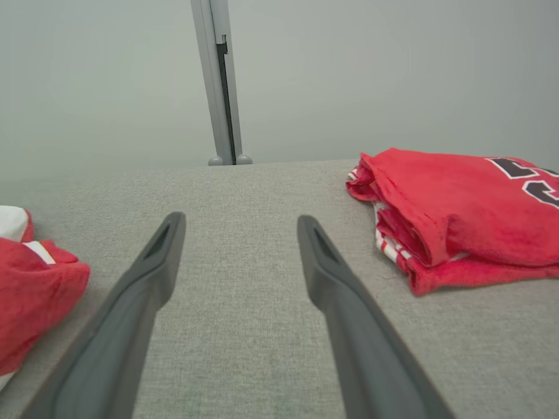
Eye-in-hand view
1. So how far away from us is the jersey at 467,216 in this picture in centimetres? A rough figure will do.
around 21 centimetres
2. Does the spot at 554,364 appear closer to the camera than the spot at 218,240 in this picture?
yes
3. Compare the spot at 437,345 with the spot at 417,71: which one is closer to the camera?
the spot at 437,345
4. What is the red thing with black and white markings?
It is a red piece of fabric that looks like a sports jersey.
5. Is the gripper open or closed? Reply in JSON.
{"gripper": "open"}
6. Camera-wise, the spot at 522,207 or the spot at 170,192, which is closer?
the spot at 522,207
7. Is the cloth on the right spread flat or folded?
The cloth on the right is loosely folded over itself.
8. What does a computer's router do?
Directs data between networks
